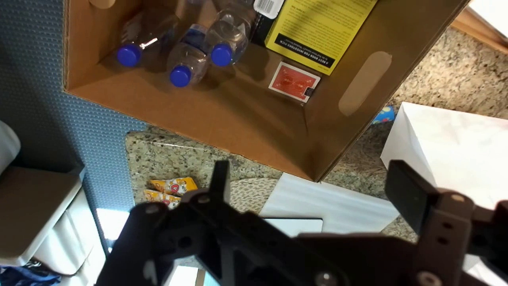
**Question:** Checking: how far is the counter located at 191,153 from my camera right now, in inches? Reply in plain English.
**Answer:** Looking through the camera, the counter located at 191,153 is about 24.5 inches away.

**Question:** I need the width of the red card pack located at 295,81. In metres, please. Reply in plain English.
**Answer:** The estimated width of the red card pack located at 295,81 is 0.063 metres.

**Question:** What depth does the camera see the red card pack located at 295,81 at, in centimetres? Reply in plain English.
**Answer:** The camera is separated from the red card pack located at 295,81 by 60.7 centimetres.

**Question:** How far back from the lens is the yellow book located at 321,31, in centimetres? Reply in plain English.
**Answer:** The depth of the yellow book located at 321,31 is 52.3 centimetres.

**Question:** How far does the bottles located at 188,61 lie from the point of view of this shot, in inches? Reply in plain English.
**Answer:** The range from the camera to the bottles located at 188,61 is 18.4 inches.

